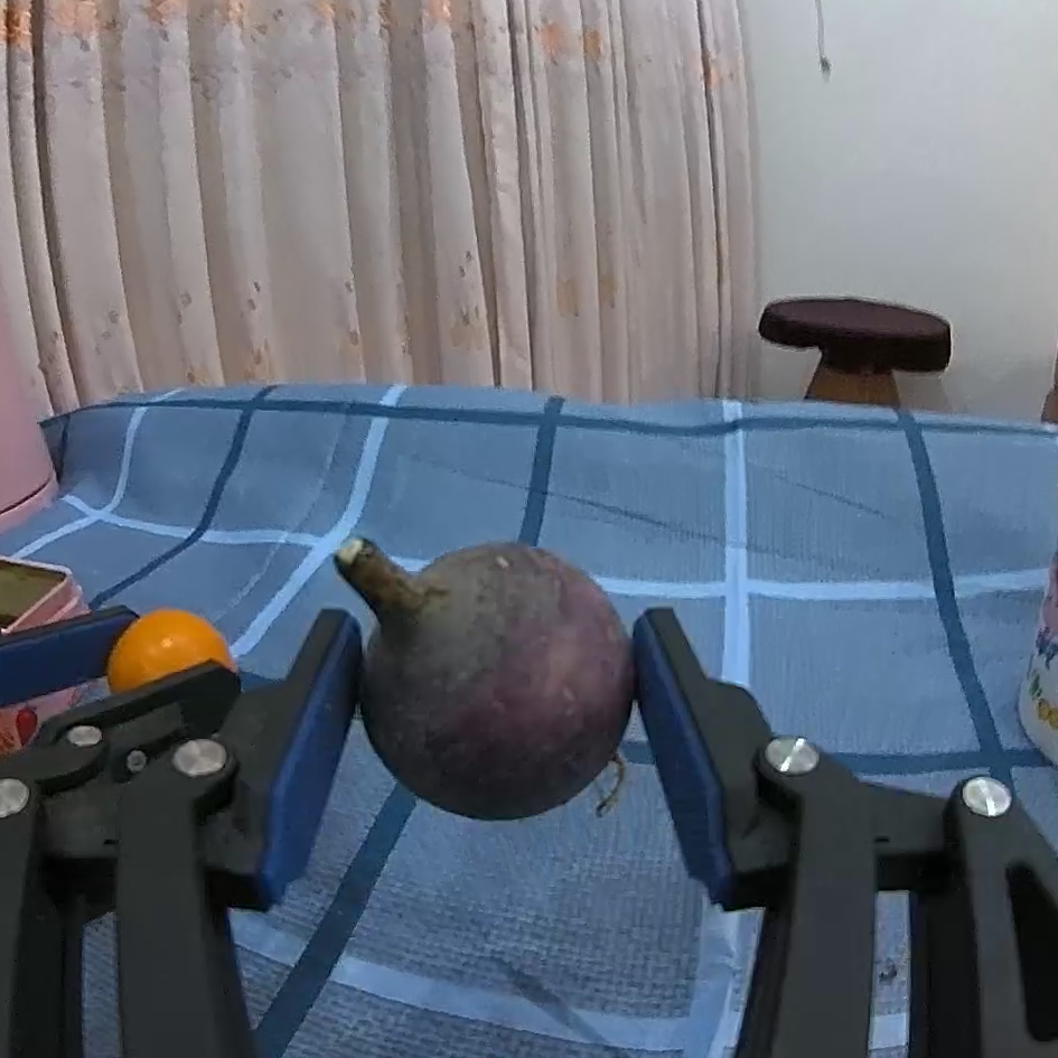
### Does the large purple fruit stretch wider than 20 millimetres?
Yes.

### I want to know how far the large purple fruit @ (496,668) is from the orange @ (160,644). [millimetres] Say it as you would aloud.
One hundred five millimetres.

### Nearer to camera: the orange, or the large purple fruit?
The large purple fruit.

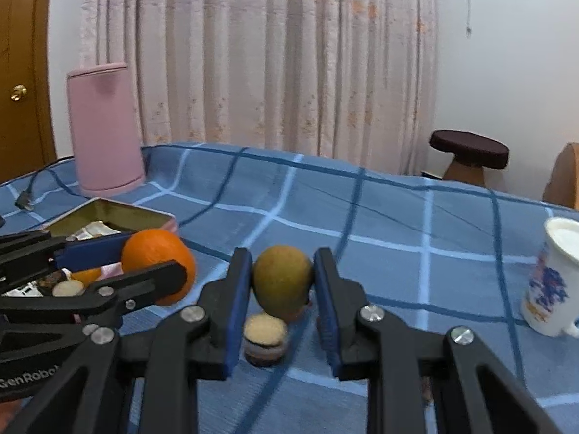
### Does the brownish-green fruit @ (282,269) stretch wider than 44 millimetres?
No.

